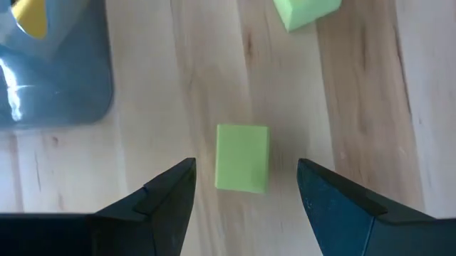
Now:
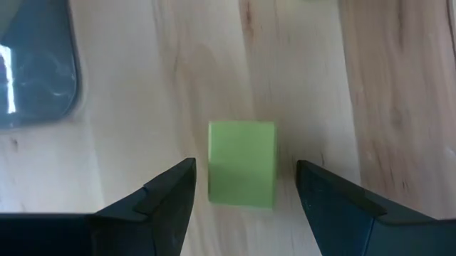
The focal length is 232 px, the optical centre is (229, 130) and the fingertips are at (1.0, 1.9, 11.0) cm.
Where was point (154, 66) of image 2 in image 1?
[174, 81]
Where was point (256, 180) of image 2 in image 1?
[253, 171]
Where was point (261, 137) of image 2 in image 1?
[257, 138]
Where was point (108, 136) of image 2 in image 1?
[134, 136]
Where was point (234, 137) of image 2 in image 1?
[236, 136]
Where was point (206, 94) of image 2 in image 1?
[214, 103]
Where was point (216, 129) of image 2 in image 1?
[223, 131]
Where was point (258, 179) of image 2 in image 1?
[255, 170]
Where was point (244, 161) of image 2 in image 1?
[243, 154]
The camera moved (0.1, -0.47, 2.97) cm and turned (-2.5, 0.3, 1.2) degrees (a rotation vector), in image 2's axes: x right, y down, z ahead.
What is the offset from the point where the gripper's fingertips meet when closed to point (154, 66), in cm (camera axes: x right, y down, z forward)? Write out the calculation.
Match in image 1: (174, 81)
Lens distortion: small
Corrected for the turn = (174, 81) rotated by (2.5, -0.3, -1.2) degrees = (171, 71)
Shift in x = 171 - 154 = 17 px
Pixels from centre = 171 - 229 = -58 px
Depth = (focal length * move right - pixels from centre * move ahead) / shift = (232 * 0.1 - (-58) * 2.97) / 17 = (23.2 - (-172.26)) / 17 = 195.46 / 17 = 11.5 cm
Right of the camera = (x - centre x) * depth / focal length = (154 - 229) * 11.5 / 232 = -3.7 cm
Down from the camera = (y - centre y) * depth / focal length = (66 - 130) * 11.5 / 232 = -3.2 cm
From the fingertips = (right, down, depth) - fingertips = (-3.7, -3.2, 11.5) - (1.0, 1.9, 11.0) = (-4.7, -5.1, 0.5) cm
Between the fingers? no
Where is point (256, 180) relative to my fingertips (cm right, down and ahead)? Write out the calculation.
Match in image 1: (253, 171)
Lens distortion: small
Corrected for the turn = (253, 171) rotated by (2.5, -0.3, -1.2) degrees = (252, 160)
Shift in y = 160 - 180 = -20 px
Pixels from centre = 160 - 130 = 30 px
Depth = (focal length * move down - pixels from centre * move ahead) / shift = (232 * (-0.47) - 30 * 2.97) / (-20) = (-109.04 - 89.1) / (-20) = -198.14 / (-20) = 9.9 cm
Right of the camera = (x - centre x) * depth / focal length = (256 - 229) * 9.9 / 232 = 1.2 cm
Down from the camera = (y - centre y) * depth / focal length = (180 - 130) * 9.9 / 232 = 2.1 cm
From the fingertips = (right, down, depth) - fingertips = (1.2, 2.1, 9.9) - (1.0, 1.9, 11.0) = (0.2, 0.2, -1.1) cm
Between the fingers? yes
